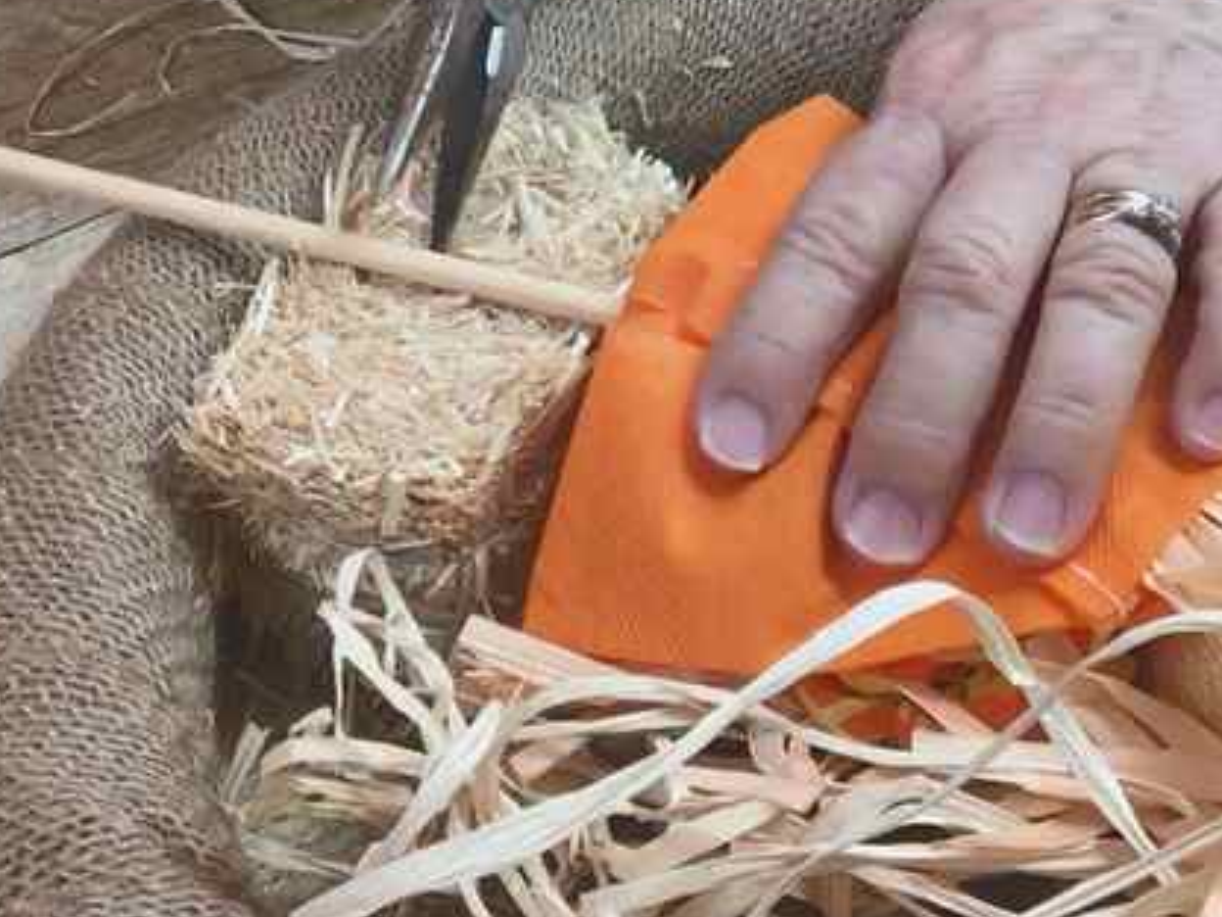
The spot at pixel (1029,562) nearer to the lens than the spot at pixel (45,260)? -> yes
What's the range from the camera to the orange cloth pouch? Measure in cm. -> approx. 59.2 centimetres
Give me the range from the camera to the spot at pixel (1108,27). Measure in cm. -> approx. 64.6 centimetres
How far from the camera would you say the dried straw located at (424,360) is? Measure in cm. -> approx. 62.4 centimetres
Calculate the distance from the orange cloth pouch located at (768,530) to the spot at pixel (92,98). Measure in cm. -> approx. 24.0 centimetres
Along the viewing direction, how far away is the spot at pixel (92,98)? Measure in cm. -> approx. 76.4 centimetres
